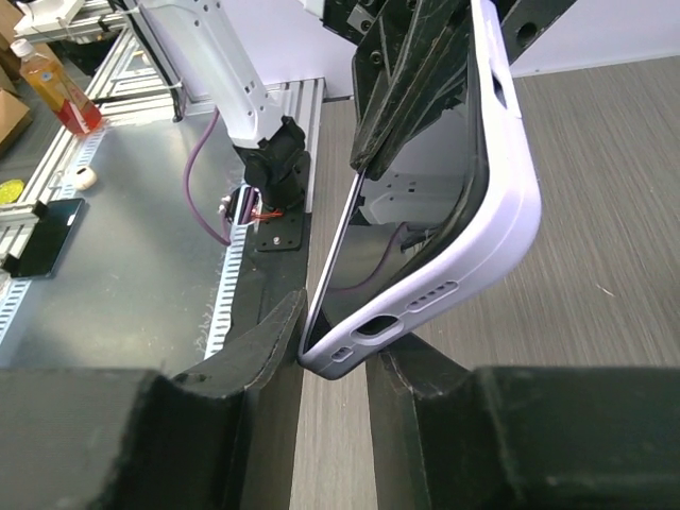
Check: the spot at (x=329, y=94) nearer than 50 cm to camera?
No.

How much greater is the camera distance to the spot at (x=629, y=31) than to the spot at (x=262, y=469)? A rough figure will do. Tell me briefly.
About 65 cm further away.

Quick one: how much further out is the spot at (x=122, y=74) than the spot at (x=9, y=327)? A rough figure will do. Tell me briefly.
Just about 37 cm.

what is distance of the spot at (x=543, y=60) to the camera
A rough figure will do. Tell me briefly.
Looks like 75 cm.

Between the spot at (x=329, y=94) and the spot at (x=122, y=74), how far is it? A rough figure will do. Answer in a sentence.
I get 53 cm.

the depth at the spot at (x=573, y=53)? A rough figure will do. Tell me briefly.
Looks like 74 cm.

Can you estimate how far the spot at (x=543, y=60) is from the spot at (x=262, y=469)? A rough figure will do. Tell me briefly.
Somewhere around 87 cm.

